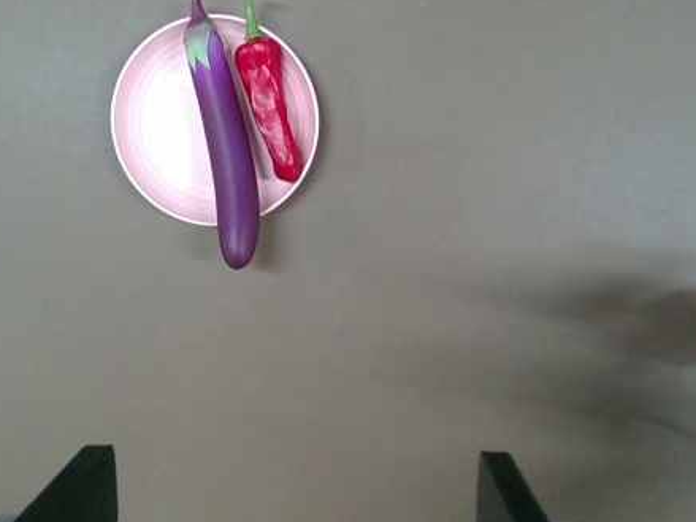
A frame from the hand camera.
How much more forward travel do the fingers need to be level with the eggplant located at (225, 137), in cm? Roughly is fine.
Approximately 40 cm.
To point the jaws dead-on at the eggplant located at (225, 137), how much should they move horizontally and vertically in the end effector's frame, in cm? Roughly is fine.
9 cm to the left, 13 cm up.
